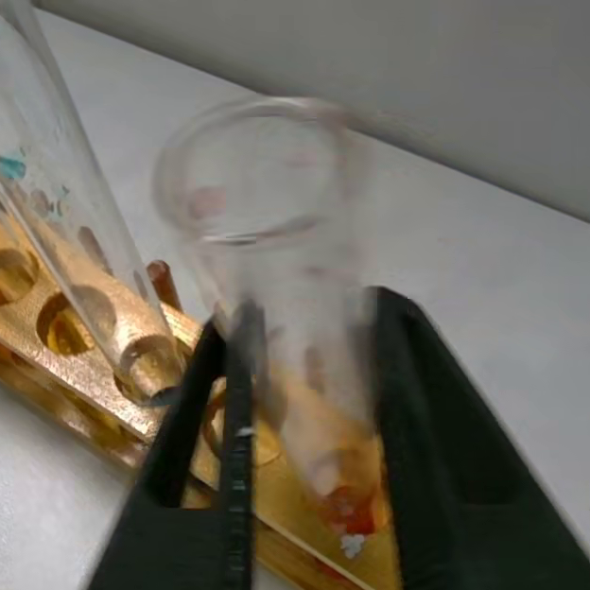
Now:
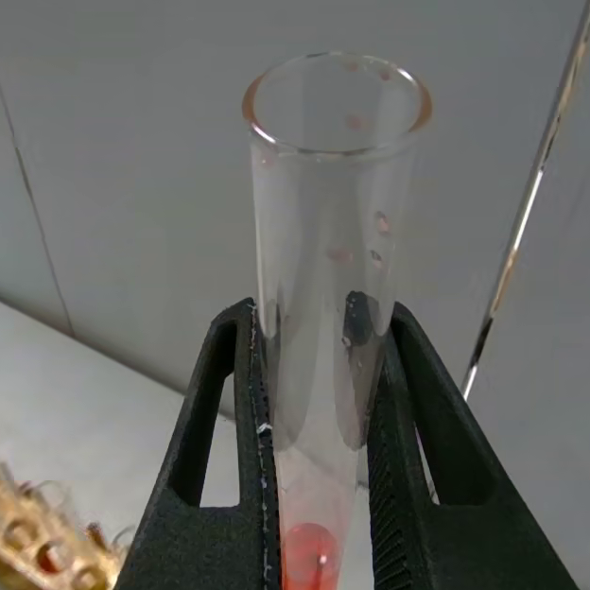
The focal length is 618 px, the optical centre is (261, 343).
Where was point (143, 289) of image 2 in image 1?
out of view
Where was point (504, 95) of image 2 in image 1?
out of view
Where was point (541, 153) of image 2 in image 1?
out of view
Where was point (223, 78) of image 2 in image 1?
out of view
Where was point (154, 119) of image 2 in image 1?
out of view
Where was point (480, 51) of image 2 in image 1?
out of view
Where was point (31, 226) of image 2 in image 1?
out of view
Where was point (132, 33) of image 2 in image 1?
out of view
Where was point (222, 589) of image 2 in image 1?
on the gripper
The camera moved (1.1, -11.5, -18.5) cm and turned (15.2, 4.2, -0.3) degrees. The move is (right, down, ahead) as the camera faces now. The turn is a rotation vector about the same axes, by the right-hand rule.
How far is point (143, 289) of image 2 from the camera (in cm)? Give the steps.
In image 1: out of view, so can't triangulate
Depth by eye ~ 52.6 cm
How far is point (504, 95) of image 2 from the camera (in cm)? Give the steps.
In image 1: out of view, so can't triangulate
Depth by eye ~ 27.1 cm
